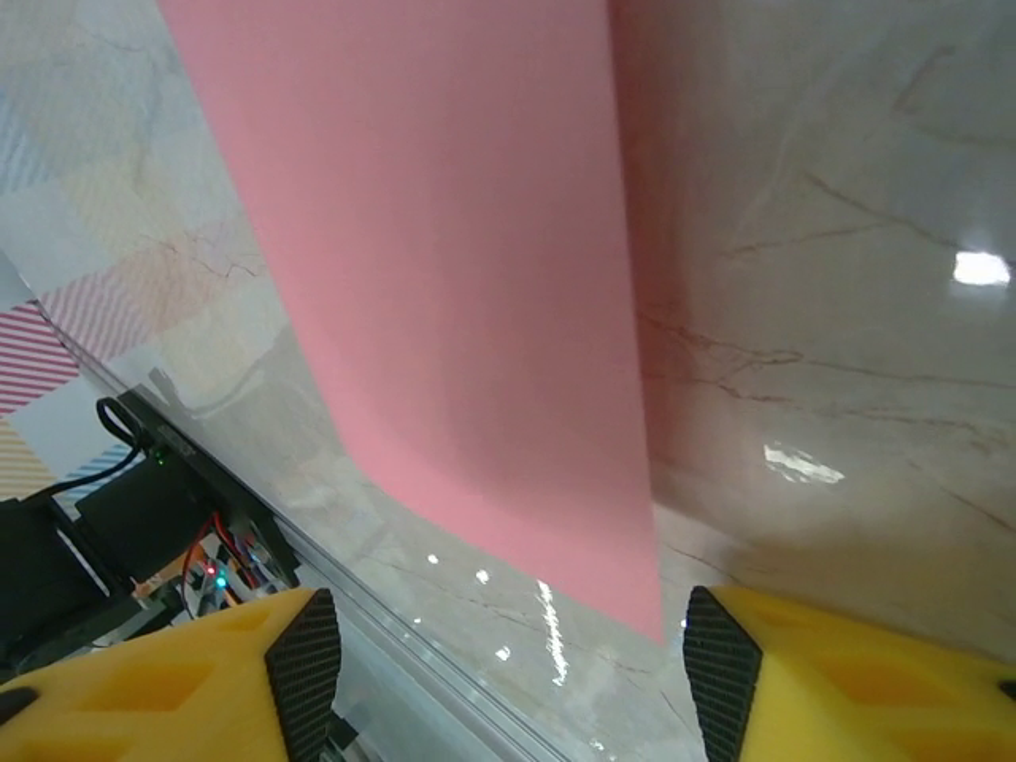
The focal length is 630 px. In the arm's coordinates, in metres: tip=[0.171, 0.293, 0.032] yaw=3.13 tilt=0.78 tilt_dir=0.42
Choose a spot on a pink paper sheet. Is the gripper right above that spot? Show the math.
Pink paper sheet: pixel (421, 151)
Where the gripper would land: (603, 517)
Offset right in the image ≈ -0.035 m
Offset up in the image ≈ 0.055 m
Image right, in the arm's axes = (cos(yaw), sin(yaw)) = (cos(3.13), sin(3.13)) = (-1.000, 0.012)
Image up, in the arm's axes = (-sin(yaw), cos(yaw)) = (-0.012, -1.000)
Move = offset right × image right + offset up × image up = -0.035 × (-1.000, 0.012) + 0.055 × (-0.012, -1.000) = (0.034, -0.055) m
Goal = tip + move = (0.171, 0.293) + (0.034, -0.055) = (0.205, 0.238) m
Distance to move = √(0.034² + (-0.055)²) = 0.065 m
Lined up (within 0.02 m)? 0.065 ≥ 0.02, so no
